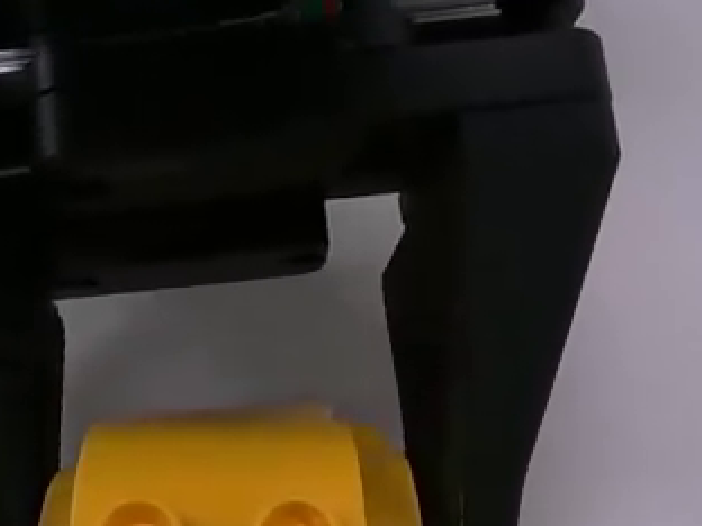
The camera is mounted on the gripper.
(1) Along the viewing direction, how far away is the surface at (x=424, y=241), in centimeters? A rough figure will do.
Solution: Estimated at 12 cm.
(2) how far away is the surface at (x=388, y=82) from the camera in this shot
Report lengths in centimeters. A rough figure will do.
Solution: That's 10 cm.
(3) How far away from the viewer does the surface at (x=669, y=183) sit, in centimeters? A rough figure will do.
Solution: Roughly 20 cm from the viewpoint.
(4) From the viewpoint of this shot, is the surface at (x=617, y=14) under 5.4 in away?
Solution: No
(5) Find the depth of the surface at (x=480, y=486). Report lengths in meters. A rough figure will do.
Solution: Depth: 0.11 m.
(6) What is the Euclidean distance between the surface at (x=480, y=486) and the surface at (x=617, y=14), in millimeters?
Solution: It's about 163 mm.
